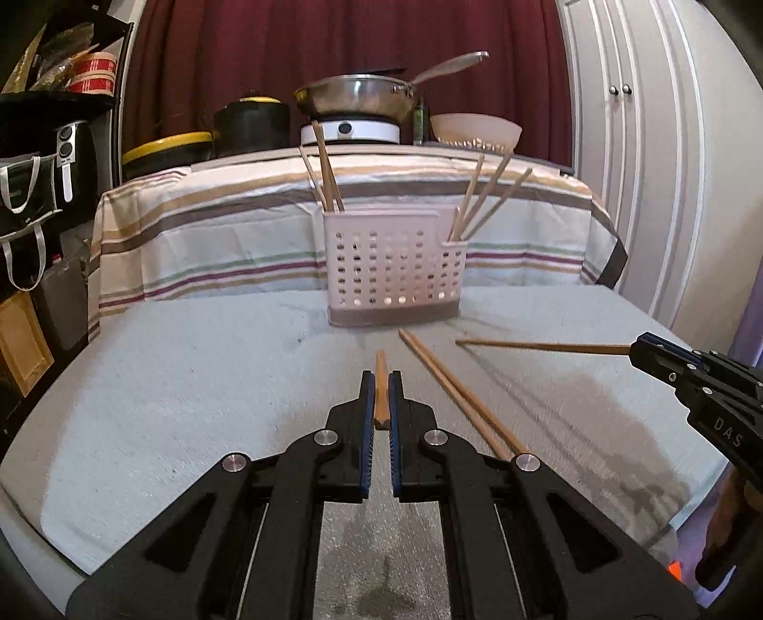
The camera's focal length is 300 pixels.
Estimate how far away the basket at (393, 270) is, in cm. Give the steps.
True size ≈ 18.3 cm
Edges: (326, 268), (465, 261)
Size in the image = √((465 - 326)² + (268 - 261)²) = 139 px
Depth = focal length × true size / size in the image = 300 × 18.3 / 139 = 39.5 cm
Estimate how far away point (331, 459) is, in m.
0.073
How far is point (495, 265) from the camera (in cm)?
59.3
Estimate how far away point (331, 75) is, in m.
0.828
